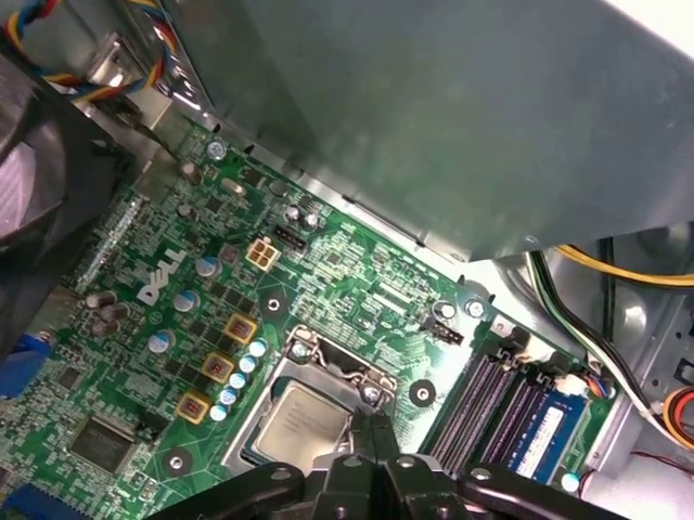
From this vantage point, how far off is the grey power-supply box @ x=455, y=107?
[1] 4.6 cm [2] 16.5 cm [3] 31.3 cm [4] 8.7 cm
[4] 8.7 cm
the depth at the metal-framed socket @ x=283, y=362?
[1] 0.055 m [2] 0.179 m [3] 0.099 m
[2] 0.179 m
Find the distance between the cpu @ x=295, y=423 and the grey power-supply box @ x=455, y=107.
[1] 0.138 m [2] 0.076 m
[1] 0.138 m
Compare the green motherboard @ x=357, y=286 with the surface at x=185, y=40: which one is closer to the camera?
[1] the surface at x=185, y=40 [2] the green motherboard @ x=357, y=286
[1] the surface at x=185, y=40
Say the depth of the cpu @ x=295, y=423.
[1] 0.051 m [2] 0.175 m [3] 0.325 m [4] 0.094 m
[2] 0.175 m
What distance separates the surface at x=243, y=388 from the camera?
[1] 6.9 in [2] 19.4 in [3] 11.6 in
[1] 6.9 in
